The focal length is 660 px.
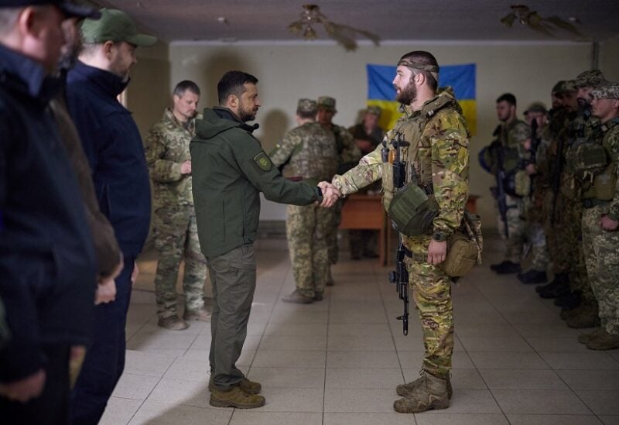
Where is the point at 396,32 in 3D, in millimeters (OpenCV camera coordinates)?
(1010, -2091, 7688)

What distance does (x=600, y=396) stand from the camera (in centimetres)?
338

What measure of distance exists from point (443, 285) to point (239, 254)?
99 cm

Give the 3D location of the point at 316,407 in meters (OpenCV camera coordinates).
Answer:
(0.04, 0.96, 3.27)

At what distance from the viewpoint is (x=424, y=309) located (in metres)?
3.22

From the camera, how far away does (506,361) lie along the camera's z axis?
395cm

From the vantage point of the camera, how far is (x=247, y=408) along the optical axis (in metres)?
3.26

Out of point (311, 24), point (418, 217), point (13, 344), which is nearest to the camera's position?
point (13, 344)

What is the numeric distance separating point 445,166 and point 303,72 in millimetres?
5808

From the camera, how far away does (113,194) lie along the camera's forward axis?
7.32ft

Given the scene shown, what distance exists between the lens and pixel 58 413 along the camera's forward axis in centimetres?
160

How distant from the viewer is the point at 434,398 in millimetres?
3215

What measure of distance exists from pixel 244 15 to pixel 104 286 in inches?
202

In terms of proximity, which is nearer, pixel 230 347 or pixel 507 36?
pixel 230 347

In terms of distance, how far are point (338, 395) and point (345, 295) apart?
7.95 feet

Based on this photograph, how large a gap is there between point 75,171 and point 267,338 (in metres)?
2.85

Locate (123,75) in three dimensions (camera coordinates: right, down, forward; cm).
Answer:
(-65, -48, 232)

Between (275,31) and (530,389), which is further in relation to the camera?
(275,31)

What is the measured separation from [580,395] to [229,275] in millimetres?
1899

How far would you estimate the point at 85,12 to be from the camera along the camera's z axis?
5.39 feet

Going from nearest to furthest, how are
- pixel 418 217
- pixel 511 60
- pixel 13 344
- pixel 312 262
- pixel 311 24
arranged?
pixel 13 344, pixel 418 217, pixel 312 262, pixel 311 24, pixel 511 60

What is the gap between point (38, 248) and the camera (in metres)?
1.46

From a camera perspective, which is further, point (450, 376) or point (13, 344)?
point (450, 376)
